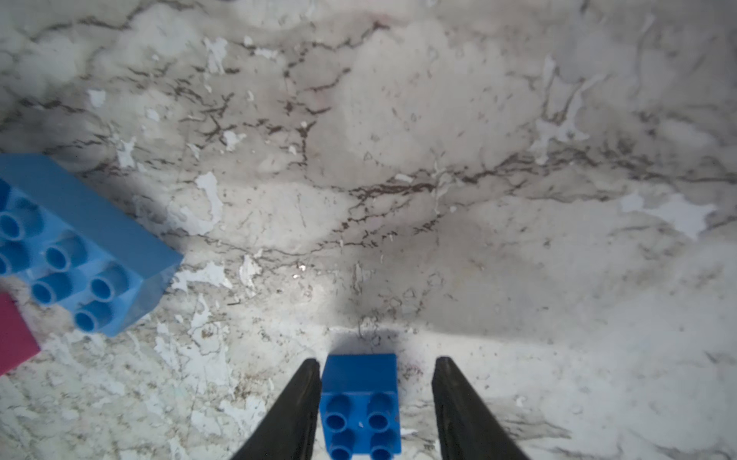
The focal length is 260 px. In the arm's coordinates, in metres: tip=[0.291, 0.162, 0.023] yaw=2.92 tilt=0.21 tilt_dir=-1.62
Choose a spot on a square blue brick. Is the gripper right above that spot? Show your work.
Square blue brick: pixel (361, 398)
Where the gripper would land: (373, 339)
Gap right in the image ~ -0.004 m
Gap up in the image ~ -0.011 m
Image right, in the arm's axes = (cos(yaw), sin(yaw)) = (cos(2.92), sin(2.92)) = (-0.976, 0.220)
Image up, in the arm's axes = (-sin(yaw), cos(yaw)) = (-0.220, -0.976)
Move = gap right * image right + gap up * image up = -0.004 * (-0.976, 0.220) + (-0.011) * (-0.220, -0.976) = (0.006, 0.010) m
Target = tip + move = (0.291, 0.162) + (0.006, 0.010) = (0.297, 0.172) m
Distance to move = sqrt(0.006**2 + 0.010**2) = 0.012 m
Lined up (within 0.02 m)? 0.012 < 0.02, so yes
